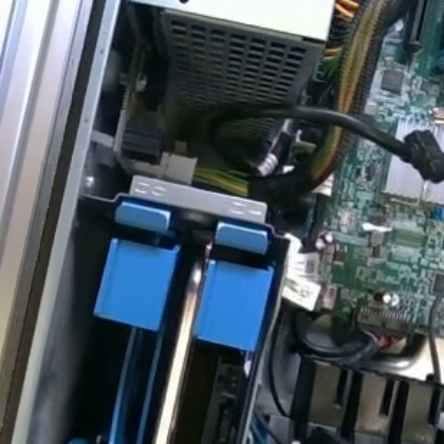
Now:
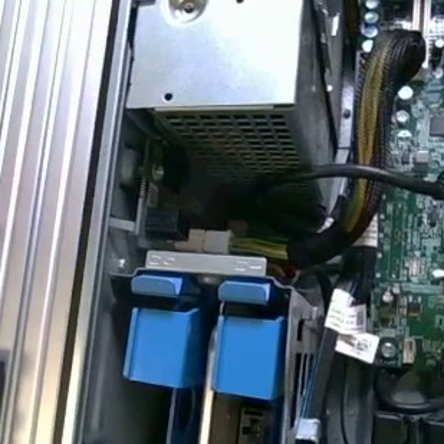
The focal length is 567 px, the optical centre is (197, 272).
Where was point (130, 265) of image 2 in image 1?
[96, 184]
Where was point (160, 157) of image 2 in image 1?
[142, 64]
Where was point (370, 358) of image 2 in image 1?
[310, 305]
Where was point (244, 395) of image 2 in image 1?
[230, 346]
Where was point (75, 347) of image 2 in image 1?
[47, 275]
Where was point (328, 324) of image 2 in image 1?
hidden
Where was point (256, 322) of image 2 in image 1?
[249, 271]
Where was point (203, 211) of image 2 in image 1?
[165, 131]
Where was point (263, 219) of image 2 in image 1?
[214, 146]
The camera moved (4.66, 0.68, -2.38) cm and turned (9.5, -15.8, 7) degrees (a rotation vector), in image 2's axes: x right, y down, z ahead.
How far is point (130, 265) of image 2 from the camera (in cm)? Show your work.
Same point in image 1: (96, 184)
Lens distortion: small
Without the rotation = (96, 184) rotated by (-9.5, 15.8, -7) degrees = (250, 283)
Disparity in x = 250 - 130 = 120 px
Pixels from centre = 250 - 197 = 53 px
Depth = (focal length · move right - pixels from centre · move ahead) / disparity = (567 · 4.66 - 53 · (-2.38)) / 120 = (2642.22 - (-126.14)) / 120 = 2768.36 / 120 = 23.1 cm
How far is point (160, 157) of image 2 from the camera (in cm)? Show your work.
Same point in image 1: (142, 64)
Lens distortion: small
Without the rotation = (142, 64) rotated by (-9.5, 15.8, -7) degrees = (280, 163)
Disparity in x = 280 - 160 = 120 px
Pixels from centre = 280 - 197 = 83 px
Depth = (focal length · move right - pixels from centre · move ahead) / disparity = (567 · 4.66 - 83 · (-2.38)) / 120 = (2642.22 - (-197.54)) / 120 = 2839.76 / 120 = 23.7 cm
